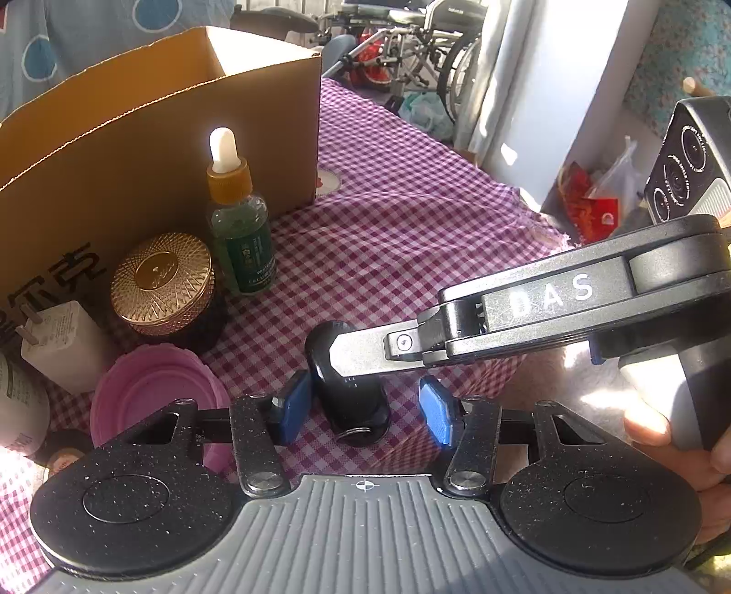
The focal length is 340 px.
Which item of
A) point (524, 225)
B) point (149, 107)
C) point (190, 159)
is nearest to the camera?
point (149, 107)

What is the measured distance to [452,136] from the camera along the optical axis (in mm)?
1152

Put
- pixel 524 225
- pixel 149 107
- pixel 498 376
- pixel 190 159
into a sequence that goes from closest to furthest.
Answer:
pixel 149 107, pixel 190 159, pixel 498 376, pixel 524 225

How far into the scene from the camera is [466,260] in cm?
21.5

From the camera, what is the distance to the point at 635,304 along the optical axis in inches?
2.11

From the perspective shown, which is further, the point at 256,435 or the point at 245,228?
the point at 245,228

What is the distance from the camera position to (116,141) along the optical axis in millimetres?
107

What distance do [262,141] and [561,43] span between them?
3.136 ft

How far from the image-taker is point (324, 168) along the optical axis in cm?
25.8

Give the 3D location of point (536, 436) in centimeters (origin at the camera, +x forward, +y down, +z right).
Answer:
(7.4, 3.4, 4.2)

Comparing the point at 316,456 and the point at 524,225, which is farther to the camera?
the point at 524,225

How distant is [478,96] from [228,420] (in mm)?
1163

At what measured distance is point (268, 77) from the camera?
13.9 centimetres

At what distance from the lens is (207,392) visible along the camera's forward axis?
5.41 inches

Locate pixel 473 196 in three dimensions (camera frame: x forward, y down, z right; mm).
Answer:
(258, -83, 85)

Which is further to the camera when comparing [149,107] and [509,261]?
[509,261]

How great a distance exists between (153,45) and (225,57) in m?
0.080

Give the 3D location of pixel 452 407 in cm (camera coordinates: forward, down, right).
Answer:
(10.0, 3.3, 2.6)

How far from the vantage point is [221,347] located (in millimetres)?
164

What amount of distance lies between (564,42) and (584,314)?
101.1 cm

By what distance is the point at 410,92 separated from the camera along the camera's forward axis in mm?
1071

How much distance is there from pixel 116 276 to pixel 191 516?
13.5 cm

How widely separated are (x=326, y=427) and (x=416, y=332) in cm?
7.0
